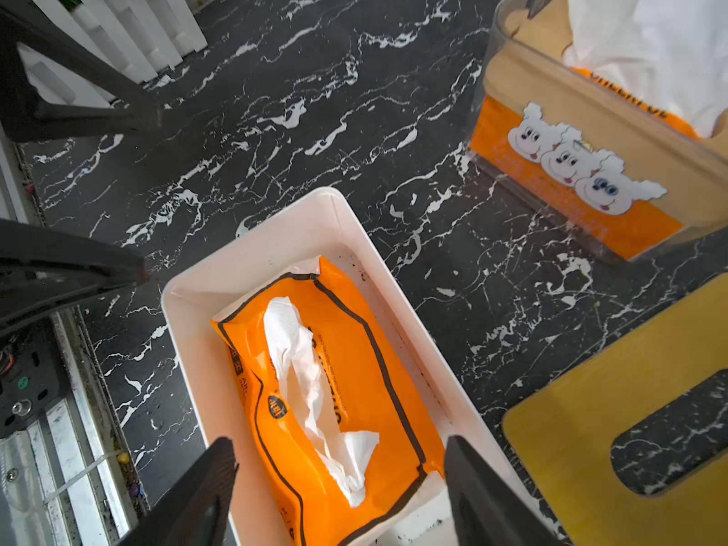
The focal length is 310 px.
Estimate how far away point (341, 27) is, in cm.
36.6
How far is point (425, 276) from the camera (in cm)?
26.4
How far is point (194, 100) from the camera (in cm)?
36.9
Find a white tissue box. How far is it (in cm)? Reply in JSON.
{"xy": [205, 285], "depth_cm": 21.2}
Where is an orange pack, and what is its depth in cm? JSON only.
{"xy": [375, 399], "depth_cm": 17.5}
